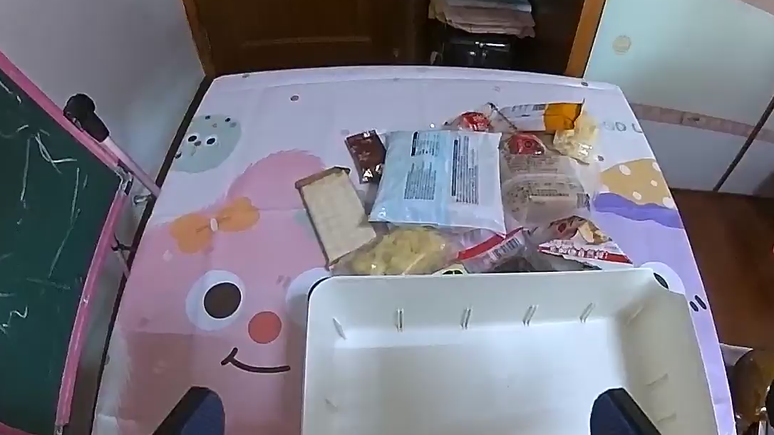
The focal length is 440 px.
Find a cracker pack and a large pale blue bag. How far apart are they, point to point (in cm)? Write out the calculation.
Cracker pack: at (336, 213), depth ~ 46.2 cm
Large pale blue bag: at (441, 178), depth ~ 43.7 cm
Offset in the image plane ~ 11.5 cm
Depth offset = 46.2 - 43.7 = 2.5 cm
Distance = sqrt(offset in the image plane**2 + depth offset**2) = sqrt(11.5**2 + 2.5**2) = 11.8 cm
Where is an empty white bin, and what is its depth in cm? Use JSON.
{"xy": [680, 349], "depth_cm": 32.0}
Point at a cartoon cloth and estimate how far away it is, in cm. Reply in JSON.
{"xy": [220, 299], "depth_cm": 42.1}
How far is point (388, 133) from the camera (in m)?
0.519
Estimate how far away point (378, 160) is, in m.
0.495
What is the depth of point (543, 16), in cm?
103.9
